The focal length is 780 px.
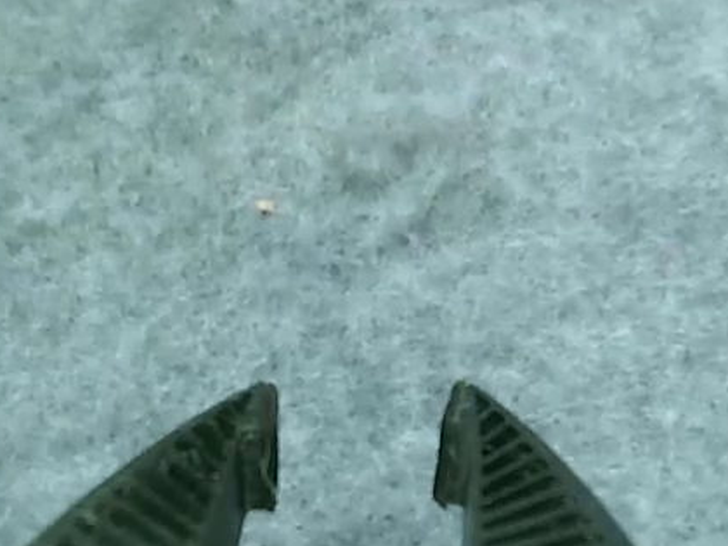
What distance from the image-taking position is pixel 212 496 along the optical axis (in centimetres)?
9.7

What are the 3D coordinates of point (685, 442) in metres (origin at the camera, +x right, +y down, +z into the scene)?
(0.056, 0.030, 0.141)

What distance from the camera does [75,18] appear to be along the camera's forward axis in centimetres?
14.9

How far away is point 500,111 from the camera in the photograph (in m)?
0.147

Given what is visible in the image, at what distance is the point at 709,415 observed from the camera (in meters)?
0.142

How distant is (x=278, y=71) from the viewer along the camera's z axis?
14.8 centimetres

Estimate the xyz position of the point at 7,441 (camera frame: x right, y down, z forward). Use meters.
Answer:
(-0.065, 0.031, 0.141)

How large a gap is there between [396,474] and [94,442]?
0.055 m

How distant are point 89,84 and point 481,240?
0.080m

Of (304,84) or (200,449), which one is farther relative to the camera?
(304,84)

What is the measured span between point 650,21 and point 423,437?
0.291ft

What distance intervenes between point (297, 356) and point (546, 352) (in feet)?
0.147

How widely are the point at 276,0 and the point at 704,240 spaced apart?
0.091 m

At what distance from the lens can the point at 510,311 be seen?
0.466 ft

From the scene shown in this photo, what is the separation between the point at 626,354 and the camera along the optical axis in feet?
0.465

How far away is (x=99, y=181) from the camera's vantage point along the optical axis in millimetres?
146

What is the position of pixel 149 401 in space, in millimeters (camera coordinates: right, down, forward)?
(-39, 23, 142)

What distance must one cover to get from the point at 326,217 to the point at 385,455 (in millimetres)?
44

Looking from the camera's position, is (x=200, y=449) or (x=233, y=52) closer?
(x=200, y=449)

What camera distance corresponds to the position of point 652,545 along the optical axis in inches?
5.49
